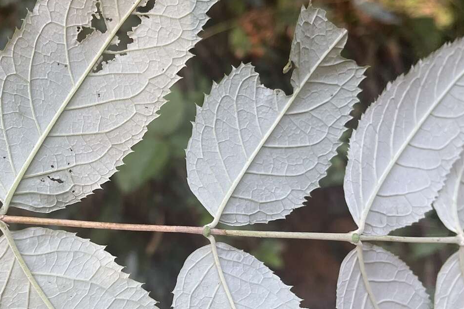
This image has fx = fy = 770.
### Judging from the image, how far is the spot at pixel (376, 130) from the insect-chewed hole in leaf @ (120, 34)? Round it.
0.08 m.

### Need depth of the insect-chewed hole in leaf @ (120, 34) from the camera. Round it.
0.22 m.

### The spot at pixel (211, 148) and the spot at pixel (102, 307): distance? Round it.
0.06 m.

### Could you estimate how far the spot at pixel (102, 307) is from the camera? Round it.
0.21 m.

